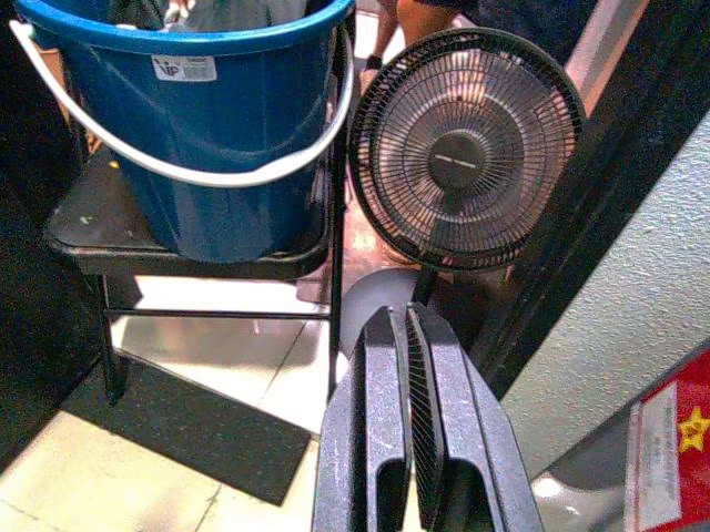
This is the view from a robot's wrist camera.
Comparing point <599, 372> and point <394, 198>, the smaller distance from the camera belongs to point <599, 372>.
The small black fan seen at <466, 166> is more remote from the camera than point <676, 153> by 14.0 inches.
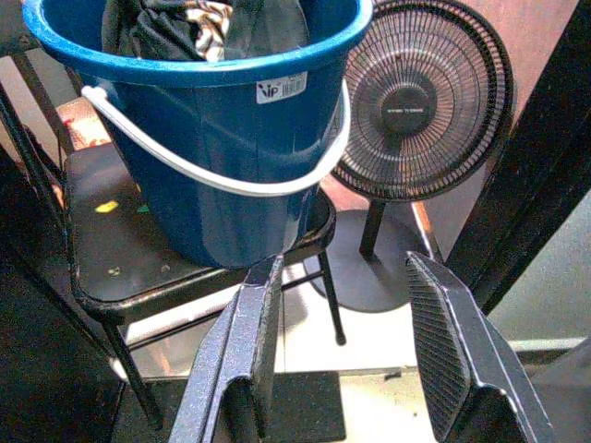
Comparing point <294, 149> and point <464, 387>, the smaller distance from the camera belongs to point <464, 387>.
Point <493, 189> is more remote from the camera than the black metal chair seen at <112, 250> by 3.2 inches.
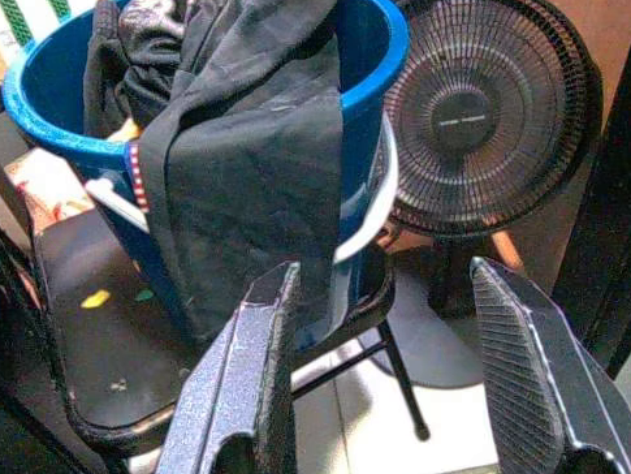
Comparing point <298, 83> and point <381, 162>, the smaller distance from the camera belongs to point <298, 83>.
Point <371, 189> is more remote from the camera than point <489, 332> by 14.6 inches.
